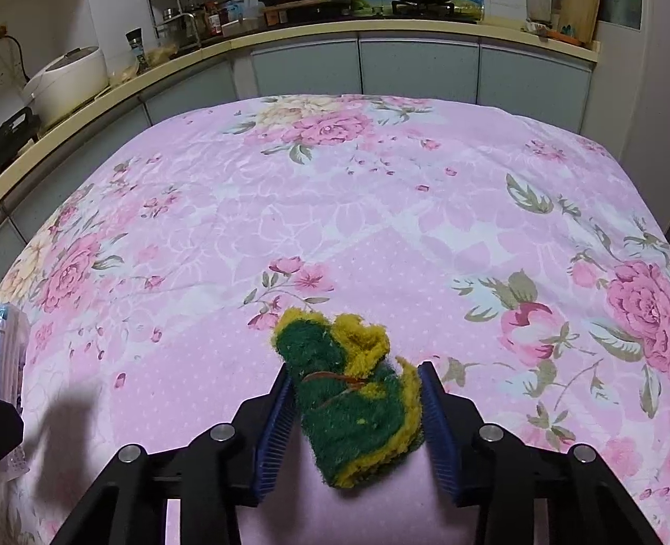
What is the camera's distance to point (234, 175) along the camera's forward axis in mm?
251

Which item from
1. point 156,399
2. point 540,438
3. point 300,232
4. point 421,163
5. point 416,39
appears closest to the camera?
point 540,438

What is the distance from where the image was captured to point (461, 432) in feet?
0.243

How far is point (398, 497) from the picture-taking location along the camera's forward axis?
8.9 centimetres

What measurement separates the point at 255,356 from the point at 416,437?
7.7cm

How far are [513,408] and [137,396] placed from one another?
0.169m

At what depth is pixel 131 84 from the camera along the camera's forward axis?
1.789 ft

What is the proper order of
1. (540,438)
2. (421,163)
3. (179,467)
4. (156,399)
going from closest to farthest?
(179,467), (540,438), (156,399), (421,163)

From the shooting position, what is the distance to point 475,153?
231mm

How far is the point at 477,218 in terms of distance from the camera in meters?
0.176

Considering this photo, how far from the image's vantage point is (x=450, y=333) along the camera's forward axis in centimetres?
13.0

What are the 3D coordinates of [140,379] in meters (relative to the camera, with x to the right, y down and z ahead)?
(-0.099, 0.052, 0.135)

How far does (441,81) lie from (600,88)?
1.674ft

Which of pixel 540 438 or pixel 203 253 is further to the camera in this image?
pixel 203 253

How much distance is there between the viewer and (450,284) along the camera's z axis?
147mm

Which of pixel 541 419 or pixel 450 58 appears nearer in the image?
pixel 541 419

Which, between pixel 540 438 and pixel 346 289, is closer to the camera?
pixel 540 438

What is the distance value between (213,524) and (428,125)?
0.317 meters

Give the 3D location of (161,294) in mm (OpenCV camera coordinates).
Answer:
(-103, 12, 172)

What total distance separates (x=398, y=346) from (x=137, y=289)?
16.1 cm

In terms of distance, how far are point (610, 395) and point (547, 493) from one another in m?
0.072

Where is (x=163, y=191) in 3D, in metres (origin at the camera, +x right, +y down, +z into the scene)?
(-0.155, -0.075, 0.258)

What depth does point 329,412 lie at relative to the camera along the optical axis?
0.094 meters
